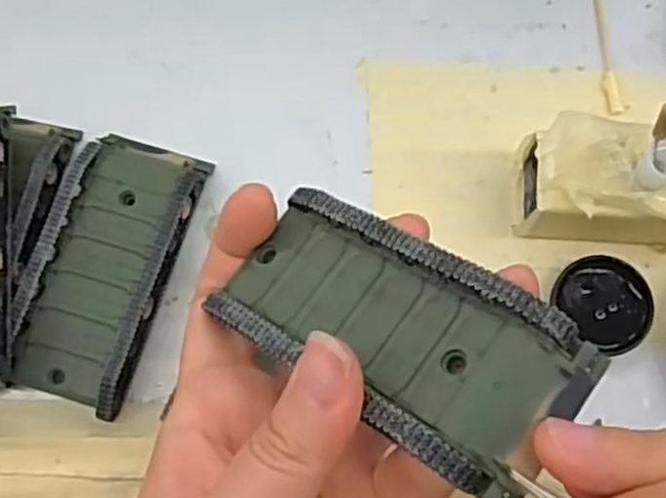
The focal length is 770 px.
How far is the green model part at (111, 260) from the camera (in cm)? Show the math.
Opposite edges: (146, 144), (49, 394)
Actual span ~ 9.5 cm
Span in pixels = sqrt((146 - 49)**2 + (394 - 144)**2) = 268 px
Depth = focal length * actual span / span in pixels = 770 * 9.5 / 268 = 27.3 cm
